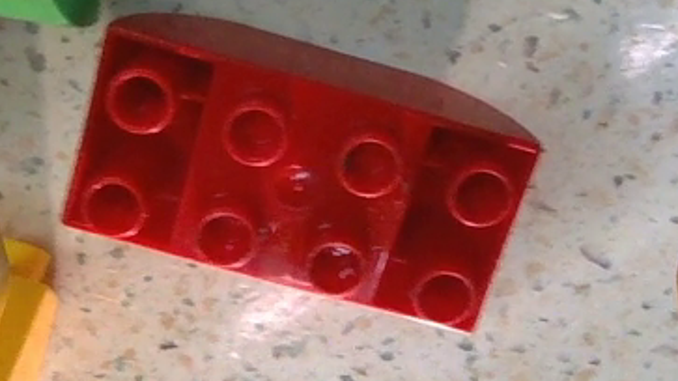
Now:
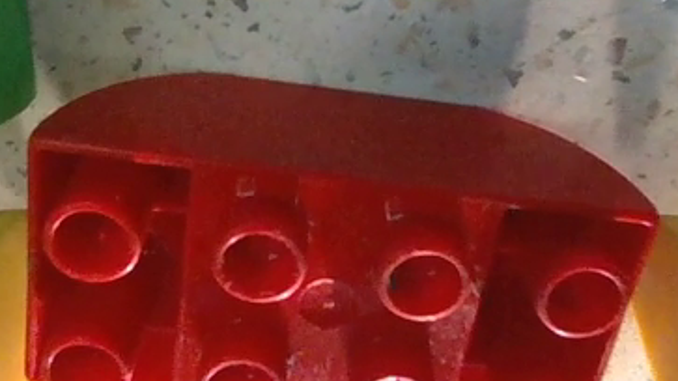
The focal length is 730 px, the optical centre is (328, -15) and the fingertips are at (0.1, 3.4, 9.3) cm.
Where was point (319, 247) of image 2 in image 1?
[297, 137]
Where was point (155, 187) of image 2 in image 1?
[187, 81]
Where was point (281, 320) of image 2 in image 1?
[259, 195]
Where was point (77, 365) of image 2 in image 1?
[108, 205]
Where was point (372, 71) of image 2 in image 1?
[350, 38]
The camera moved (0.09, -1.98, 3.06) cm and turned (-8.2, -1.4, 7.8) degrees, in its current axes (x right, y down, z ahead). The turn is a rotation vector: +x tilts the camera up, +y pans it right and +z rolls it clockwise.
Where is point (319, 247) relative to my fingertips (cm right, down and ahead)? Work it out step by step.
Match in image 1: (297, 137)
Lens distortion: small
Corrected for the turn = (297, 137) rotated by (8.2, 1.4, -7.8) degrees = (329, 32)
Disparity in y = 32 - 247 = -215 px
Pixels from centre = 32 - (-15) = 47 px
Depth = (focal length × move down - pixels from centre × move ahead) / disparity = (730 × (-1.98) - 47 × 3.06) / (-215) = (-1445.4 - 143.82) / (-215) = -1589.22 / (-215) = 7.4 cm
Right of the camera = (x - centre x) × depth / focal length = (319 - 328) × 7.4 / 730 = -0.1 cm
Down from the camera = (y - centre y) × depth / focal length = (247 - (-15)) × 7.4 / 730 = 2.7 cm
From the fingertips = (right, down, depth) - fingertips = (-0.1, 2.7, 7.4) - (0.1, 3.4, 9.3) = (-0.2, -0.7, -1.9) cm
Would closing now pinch that exact spot? maybe
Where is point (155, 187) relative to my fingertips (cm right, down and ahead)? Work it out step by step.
Match in image 1: (187, 81)
Lens distortion: small
Corrected for the turn = (187, 81) rotated by (8.2, 1.4, -7.8) degrees = (214, -7)
Disparity in y = -7 - 187 = -194 px
Pixels from centre = -7 - (-15) = 8 px
Depth = (focal length × move down - pixels from centre × move ahead) / disparity = (730 × (-1.98) - 8 × 3.06) / (-194) = (-1445.4 - 24.48) / (-194) = -1469.88 / (-194) = 7.6 cm
Right of the camera = (x - centre x) × depth / focal length = (155 - 328) × 7.6 / 730 = -1.8 cm
Down from the camera = (y - centre y) × depth / focal length = (187 - (-15)) × 7.6 / 730 = 2.1 cm
From the fingertips = (right, down, depth) - fingertips = (-1.8, 2.1, 7.6) - (0.1, 3.4, 9.3) = (-1.9, -1.3, -1.7) cm
Would closing now pinch that exact spot? no
